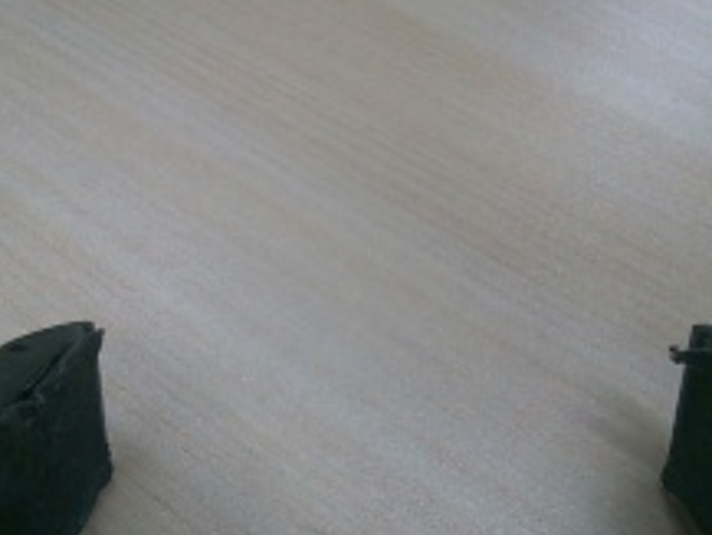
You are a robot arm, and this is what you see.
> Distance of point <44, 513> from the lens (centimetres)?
7.0 cm
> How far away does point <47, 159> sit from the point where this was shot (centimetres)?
13.0 cm
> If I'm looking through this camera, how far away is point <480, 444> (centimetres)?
10.5 cm
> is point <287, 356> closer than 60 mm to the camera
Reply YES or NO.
NO
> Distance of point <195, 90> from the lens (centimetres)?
14.0 cm
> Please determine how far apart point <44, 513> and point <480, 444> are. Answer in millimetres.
62 mm
